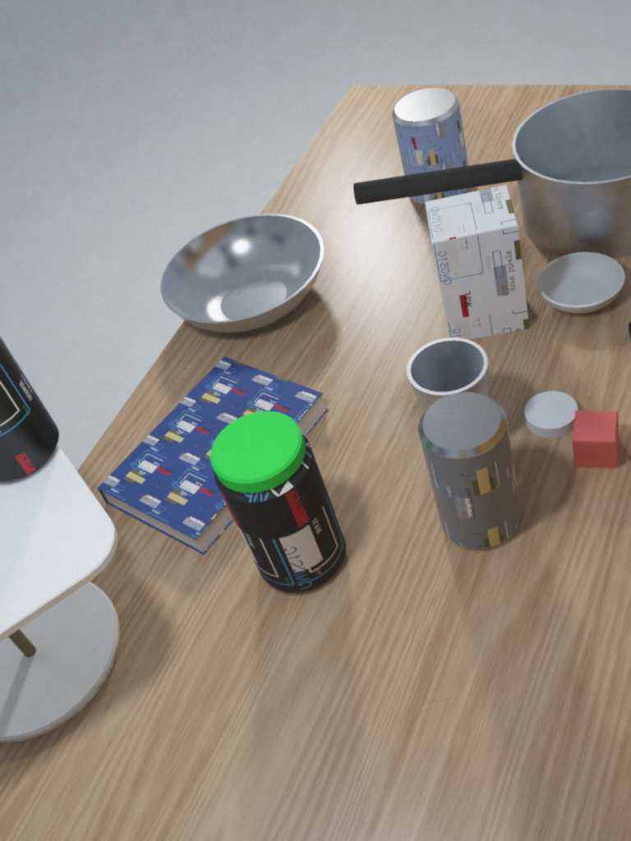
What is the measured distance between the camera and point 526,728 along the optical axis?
0.683 metres

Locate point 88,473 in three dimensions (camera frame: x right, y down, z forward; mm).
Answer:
(-223, 52, 962)

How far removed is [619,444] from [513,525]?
12.6 cm

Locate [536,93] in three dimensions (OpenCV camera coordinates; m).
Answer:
(0.280, -0.413, 1.237)

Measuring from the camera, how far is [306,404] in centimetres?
92.0

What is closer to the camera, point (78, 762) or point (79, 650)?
point (78, 762)

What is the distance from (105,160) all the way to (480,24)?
1.211 meters

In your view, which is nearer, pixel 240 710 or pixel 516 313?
pixel 240 710

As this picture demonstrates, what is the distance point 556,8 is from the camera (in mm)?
2933

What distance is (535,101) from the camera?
1225 millimetres

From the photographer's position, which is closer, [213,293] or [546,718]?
[546,718]

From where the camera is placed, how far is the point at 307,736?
71.8 centimetres

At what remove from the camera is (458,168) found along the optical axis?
97.8cm

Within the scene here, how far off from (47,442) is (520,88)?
826 mm

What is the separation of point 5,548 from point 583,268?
0.614 meters

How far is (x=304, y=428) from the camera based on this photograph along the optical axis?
0.922 metres

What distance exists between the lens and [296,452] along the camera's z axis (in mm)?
712
